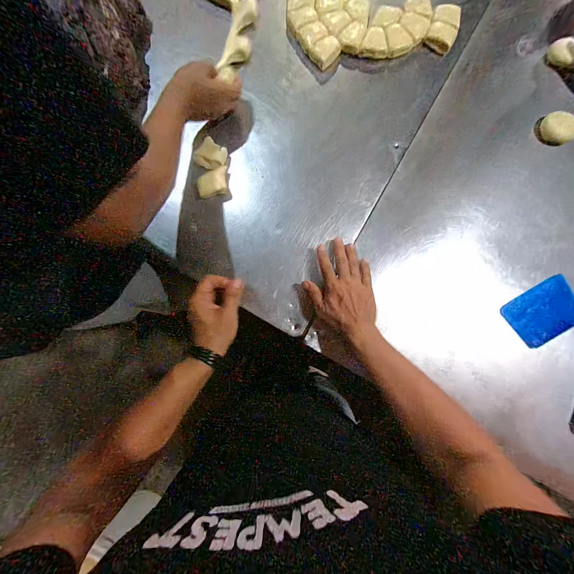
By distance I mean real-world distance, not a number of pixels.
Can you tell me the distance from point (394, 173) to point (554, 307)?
0.367 metres

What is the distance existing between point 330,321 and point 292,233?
18.2 centimetres

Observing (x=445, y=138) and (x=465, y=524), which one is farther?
(x=445, y=138)

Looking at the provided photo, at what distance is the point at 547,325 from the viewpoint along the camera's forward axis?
0.467 m

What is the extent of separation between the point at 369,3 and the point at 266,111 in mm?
316

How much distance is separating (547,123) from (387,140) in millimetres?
306

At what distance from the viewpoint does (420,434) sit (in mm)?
338

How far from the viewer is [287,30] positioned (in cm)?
54.6

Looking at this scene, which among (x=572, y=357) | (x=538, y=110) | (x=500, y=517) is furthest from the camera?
(x=538, y=110)

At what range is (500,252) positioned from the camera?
1.605 ft

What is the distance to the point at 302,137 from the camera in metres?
0.523

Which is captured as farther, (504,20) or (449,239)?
(504,20)

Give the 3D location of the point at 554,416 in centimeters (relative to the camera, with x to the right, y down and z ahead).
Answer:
(45.6, 22.1, 45.8)

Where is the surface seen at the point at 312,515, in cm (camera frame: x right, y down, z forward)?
(1.7, 14.8, 17.4)

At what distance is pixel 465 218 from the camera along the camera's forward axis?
0.492 meters

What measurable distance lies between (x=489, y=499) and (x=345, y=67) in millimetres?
710

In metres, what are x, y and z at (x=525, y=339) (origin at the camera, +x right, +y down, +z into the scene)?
(0.418, 0.092, 0.471)

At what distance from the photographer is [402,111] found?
0.537 metres

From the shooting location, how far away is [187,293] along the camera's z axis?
0.405m

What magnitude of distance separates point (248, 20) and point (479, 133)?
0.514m

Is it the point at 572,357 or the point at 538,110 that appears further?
the point at 538,110

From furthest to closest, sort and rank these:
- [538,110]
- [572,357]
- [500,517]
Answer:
1. [538,110]
2. [572,357]
3. [500,517]

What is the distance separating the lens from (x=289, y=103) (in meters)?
0.537
